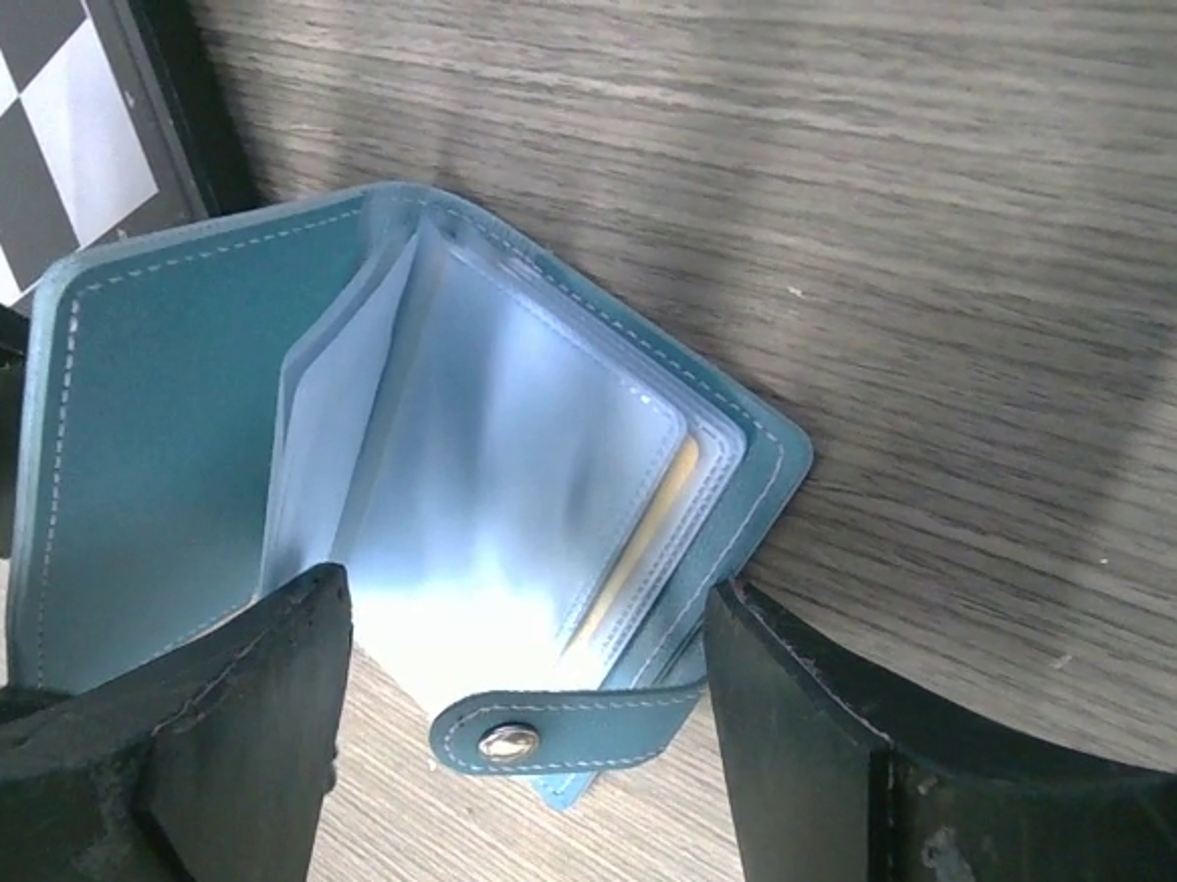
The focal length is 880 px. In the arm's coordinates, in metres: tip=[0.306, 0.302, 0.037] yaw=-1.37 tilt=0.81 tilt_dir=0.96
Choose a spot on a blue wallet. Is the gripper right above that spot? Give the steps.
Blue wallet: at (340, 384)
Where the gripper would land: (562, 564)
Error right in the picture ≈ -0.033 m
Error up in the picture ≈ 0.032 m
Picture right, in the arm's axes = (cos(yaw), sin(yaw)) = (cos(-1.37), sin(-1.37)) = (0.199, -0.980)
Picture up, in the arm's axes = (-sin(yaw), cos(yaw)) = (0.980, 0.199)
Move = error right × picture right + error up × picture up = -0.033 × (0.199, -0.980) + 0.032 × (0.980, 0.199) = (0.025, 0.039) m
New position = tip + move = (0.306, 0.302) + (0.025, 0.039) = (0.331, 0.341) m
Length of the move = √(0.025² + 0.039²) = 0.046 m
Lined up (within 0.02 m)? 0.046 ≥ 0.02, so no
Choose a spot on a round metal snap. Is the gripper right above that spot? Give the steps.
Round metal snap: at (511, 741)
Where the gripper would land: (562, 564)
Error right in the picture ≈ 0.010 m (measured parallel to the ground, though from here the point appears left of the landing spot)
Error up in the picture ≈ -0.018 m
Picture right, in the arm's axes = (cos(yaw), sin(yaw)) = (cos(-1.37), sin(-1.37)) = (0.199, -0.980)
Picture up, in the arm's axes = (-sin(yaw), cos(yaw)) = (0.980, 0.199)
Move = error right × picture right + error up × picture up = 0.010 × (0.199, -0.980) + (-0.018) × (0.980, 0.199) = (-0.016, -0.013) m
New position = tip + move = (0.306, 0.302) + (-0.016, -0.013) = (0.290, 0.289) m
Length of the move = √((-0.016)² + (-0.013)²) = 0.021 m
Lined up (within 0.02 m)? 0.021 ≥ 0.02, so no
